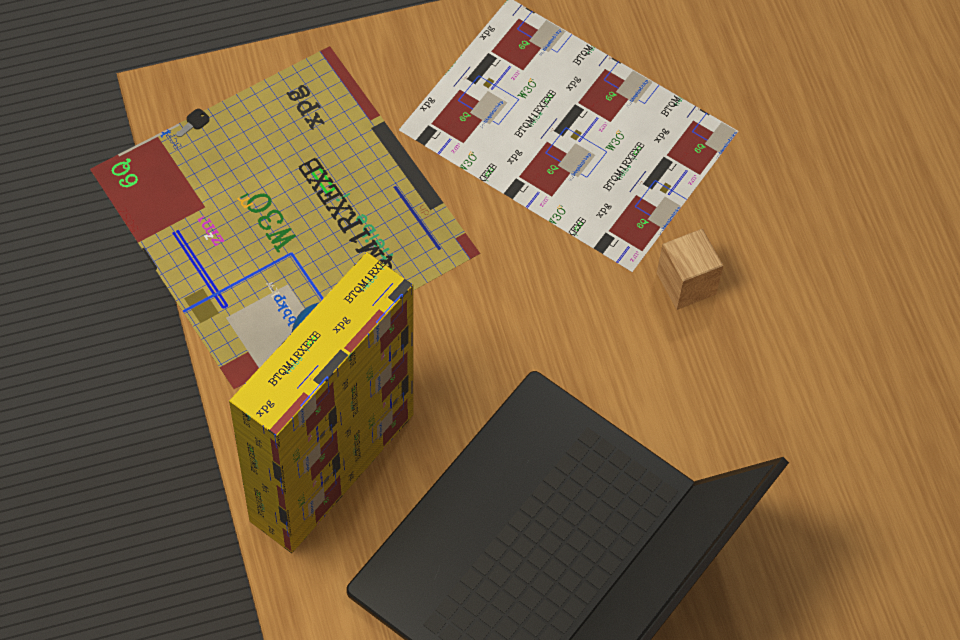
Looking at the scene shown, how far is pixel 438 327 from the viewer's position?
233.6cm

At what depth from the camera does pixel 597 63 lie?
2.487m

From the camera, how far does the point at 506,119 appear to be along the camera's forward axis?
2.451 metres

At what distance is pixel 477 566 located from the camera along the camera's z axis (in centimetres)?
220.5

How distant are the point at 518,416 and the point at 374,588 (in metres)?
0.230

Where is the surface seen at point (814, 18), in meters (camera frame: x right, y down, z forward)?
(0.368, -0.332, 2.521)

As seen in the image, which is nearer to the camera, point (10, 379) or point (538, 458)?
point (538, 458)

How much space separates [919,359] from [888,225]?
158 millimetres

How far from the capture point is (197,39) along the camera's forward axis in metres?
3.237

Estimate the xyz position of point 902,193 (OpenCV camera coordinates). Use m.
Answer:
(0.447, -0.134, 2.422)

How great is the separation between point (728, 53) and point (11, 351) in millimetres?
1075

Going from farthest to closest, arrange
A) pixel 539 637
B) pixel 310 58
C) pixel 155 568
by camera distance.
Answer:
pixel 155 568, pixel 310 58, pixel 539 637

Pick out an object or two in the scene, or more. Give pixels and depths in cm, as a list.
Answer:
- block [689,269]: 230.0 cm

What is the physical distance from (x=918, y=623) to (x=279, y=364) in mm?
680

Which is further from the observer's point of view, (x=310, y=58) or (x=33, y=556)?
(x=33, y=556)

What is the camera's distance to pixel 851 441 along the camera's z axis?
2.290 m

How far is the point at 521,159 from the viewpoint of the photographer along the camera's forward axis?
7.969 feet

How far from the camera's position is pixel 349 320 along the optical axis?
202.3 cm
